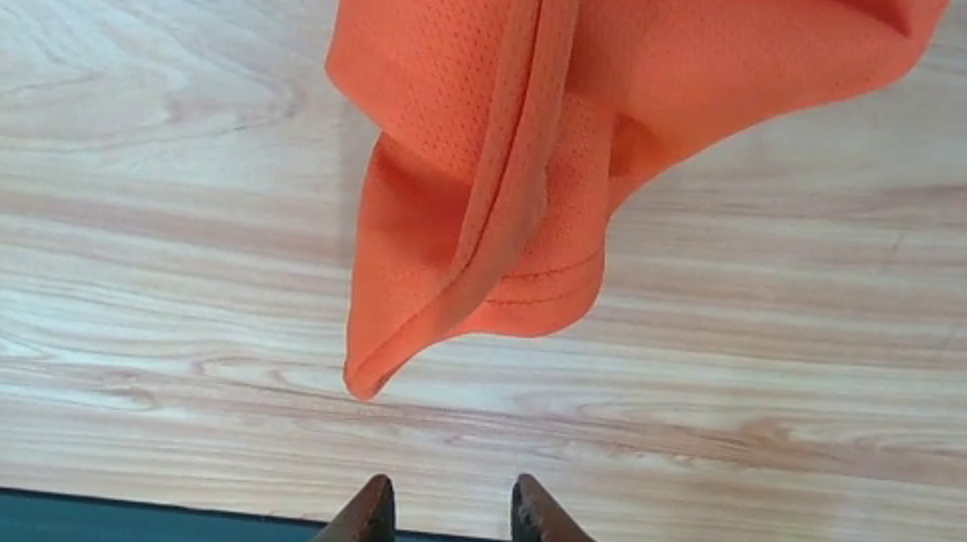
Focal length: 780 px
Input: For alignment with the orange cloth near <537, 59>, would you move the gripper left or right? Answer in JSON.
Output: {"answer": "right"}
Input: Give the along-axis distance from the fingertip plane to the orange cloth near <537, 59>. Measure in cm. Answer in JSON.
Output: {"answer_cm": 3}
